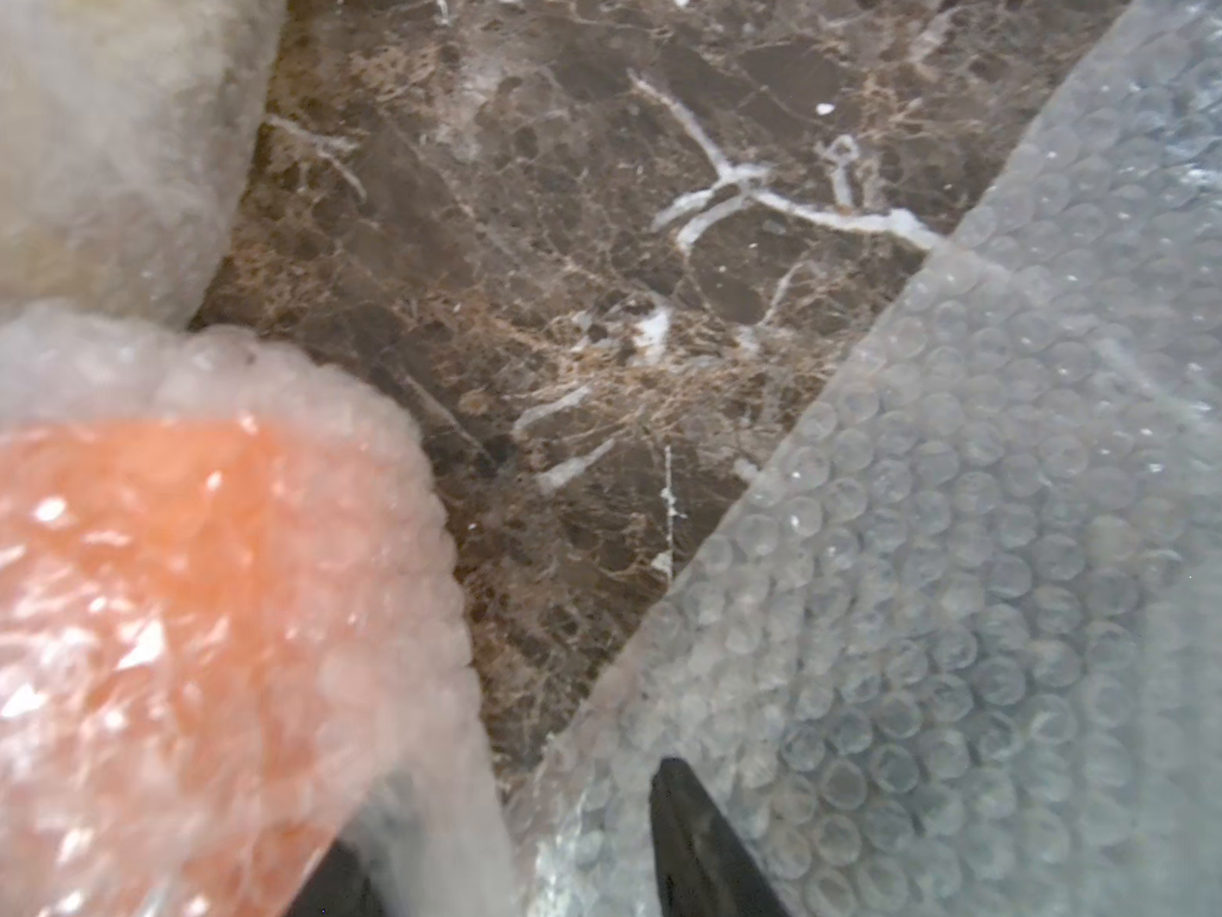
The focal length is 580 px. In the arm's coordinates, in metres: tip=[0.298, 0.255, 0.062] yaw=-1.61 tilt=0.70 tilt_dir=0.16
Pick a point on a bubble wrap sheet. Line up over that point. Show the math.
Bubble wrap sheet: at (993, 666)
Where the gripper would land: (567, 730)
Gap right in the picture: about 0.095 m
Gap up in the picture: about 0.017 m
Picture right, in the arm's axes = (cos(yaw), sin(yaw)) = (cos(-1.61), sin(-1.61)) = (-0.039, -0.999)
Picture up, in the arm's axes = (-sin(yaw), cos(yaw)) = (0.999, -0.039)
Move = gap right * picture right + gap up * picture up = 0.095 * (-0.039, -0.999) + 0.017 * (0.999, -0.039) = (0.013, -0.096) m
Goal = tip + move = (0.298, 0.255) + (0.013, -0.096) = (0.311, 0.159) m
Length of the move = sqrt(0.013^2 + (-0.096)^2) = 0.097 m
Lined up already (within 0.02 m)? 0.097 >= 0.02, so no
